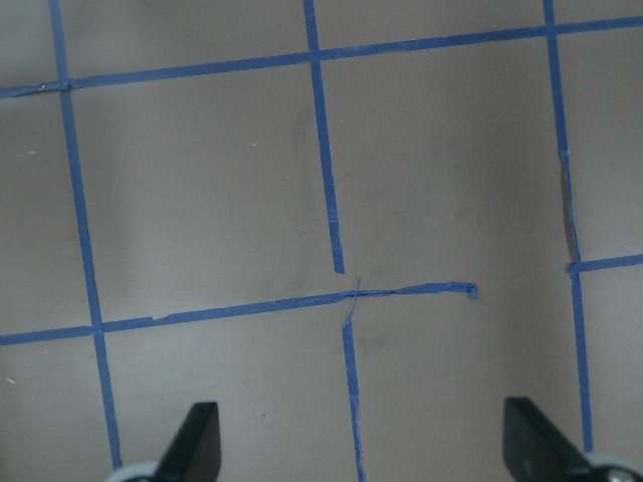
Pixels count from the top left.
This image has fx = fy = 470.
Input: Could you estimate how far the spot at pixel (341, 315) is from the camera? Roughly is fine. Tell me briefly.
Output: It's roughly 472 mm from the lens.
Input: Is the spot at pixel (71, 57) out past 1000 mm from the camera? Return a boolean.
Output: false
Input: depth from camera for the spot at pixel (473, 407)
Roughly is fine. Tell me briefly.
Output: It's 484 mm away.
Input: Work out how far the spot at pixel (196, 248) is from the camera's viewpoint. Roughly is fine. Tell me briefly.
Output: The depth is 461 mm.
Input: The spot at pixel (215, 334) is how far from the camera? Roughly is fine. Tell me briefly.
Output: Looks like 468 mm.
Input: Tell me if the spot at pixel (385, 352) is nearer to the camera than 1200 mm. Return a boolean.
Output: true
